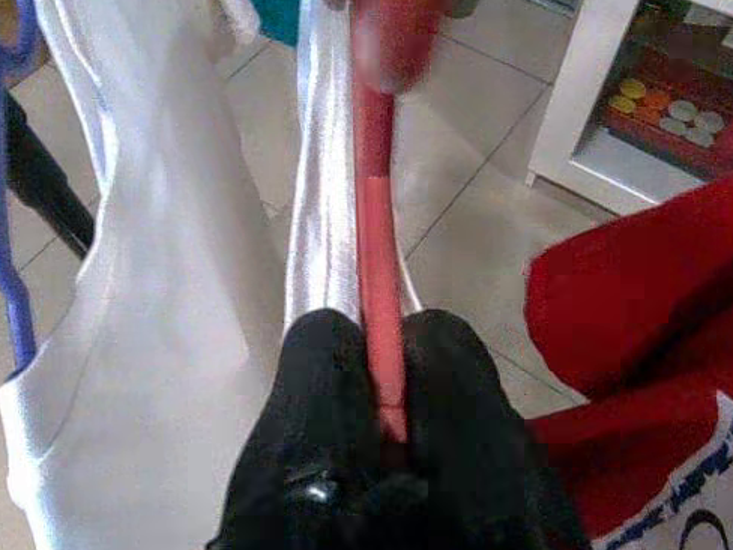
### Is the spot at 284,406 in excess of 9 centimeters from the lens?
No.

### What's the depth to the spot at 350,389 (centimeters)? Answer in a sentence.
The camera is separated from the spot at 350,389 by 7.0 centimeters.

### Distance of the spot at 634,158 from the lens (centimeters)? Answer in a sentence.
The depth of the spot at 634,158 is 102.8 centimeters.

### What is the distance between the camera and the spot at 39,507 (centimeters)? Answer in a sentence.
The camera sees the spot at 39,507 at a depth of 17.7 centimeters.

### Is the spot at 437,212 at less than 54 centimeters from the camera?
No.

